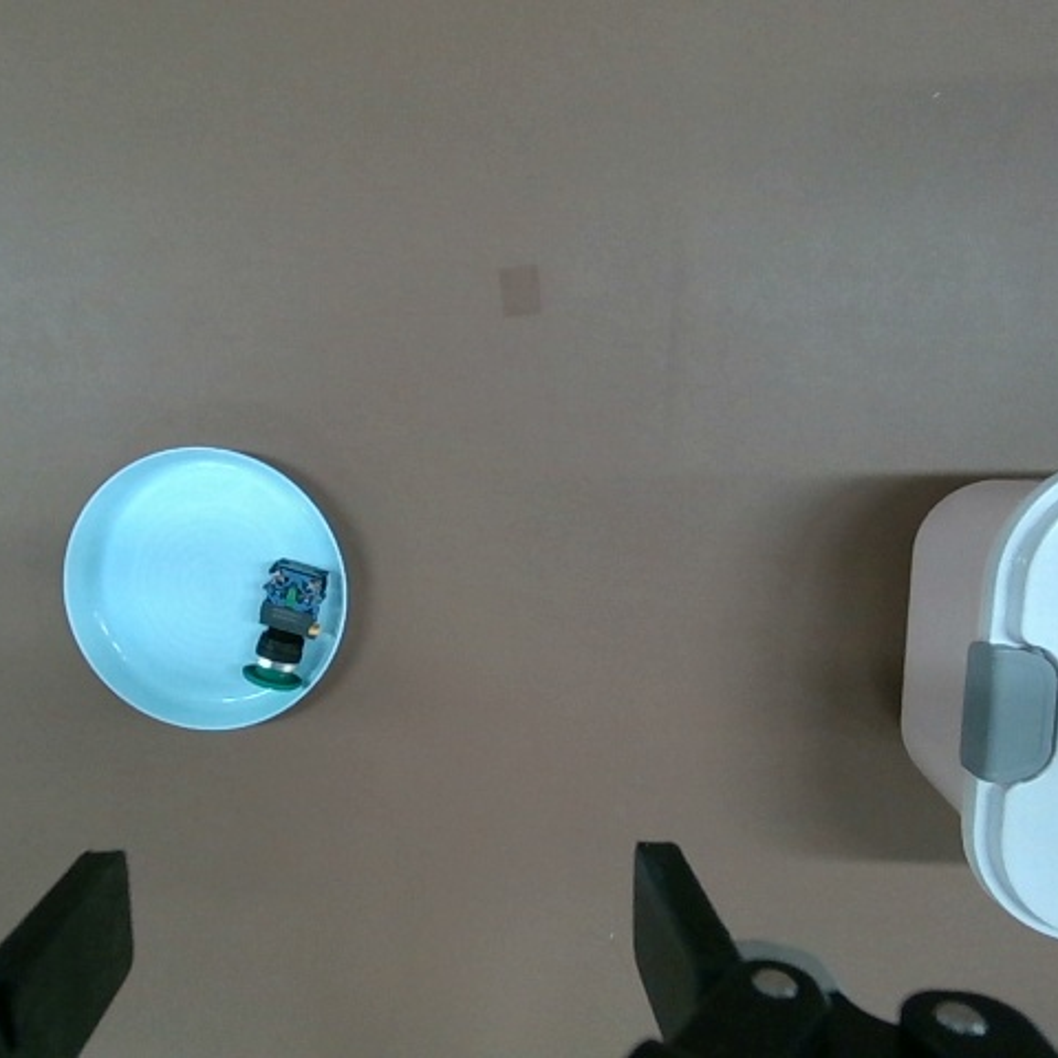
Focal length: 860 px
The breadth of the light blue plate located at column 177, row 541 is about 18.1 centimetres.
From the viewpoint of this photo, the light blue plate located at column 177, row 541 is 55.7 centimetres away.
